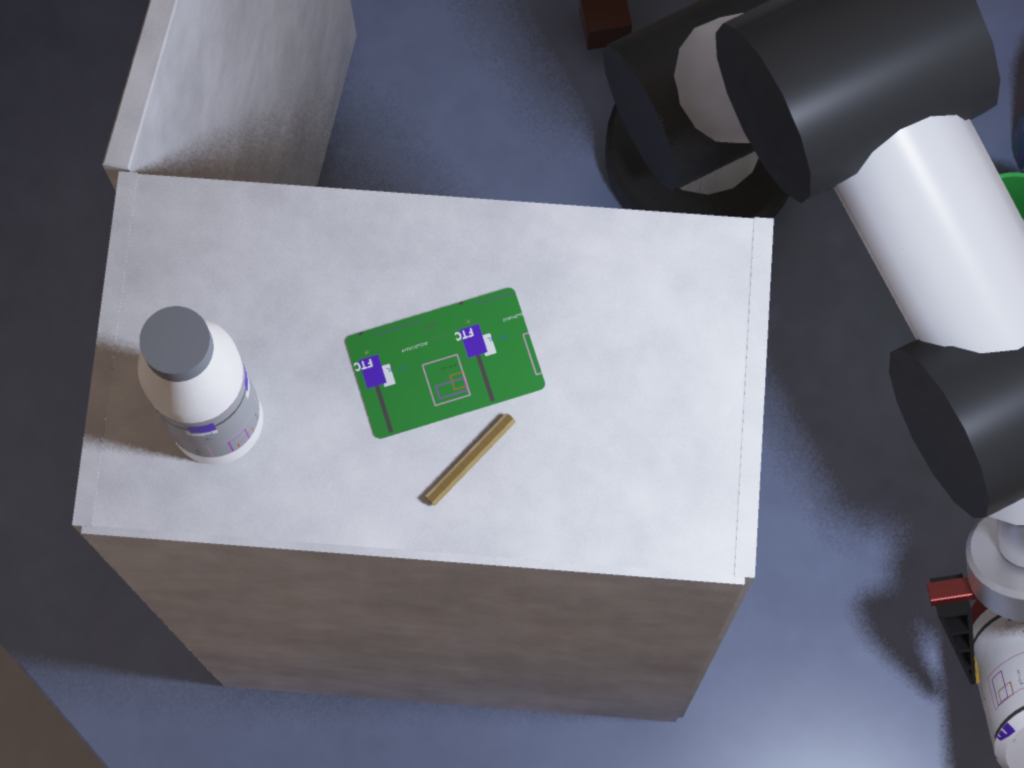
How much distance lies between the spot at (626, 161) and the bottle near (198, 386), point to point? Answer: 0.73 m
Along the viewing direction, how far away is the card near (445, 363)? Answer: 1.12 m
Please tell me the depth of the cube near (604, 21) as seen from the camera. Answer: 1.70 m
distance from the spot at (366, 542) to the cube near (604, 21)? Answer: 0.71 m
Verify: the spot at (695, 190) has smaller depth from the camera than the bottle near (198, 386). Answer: no
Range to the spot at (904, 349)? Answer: 1.31 m
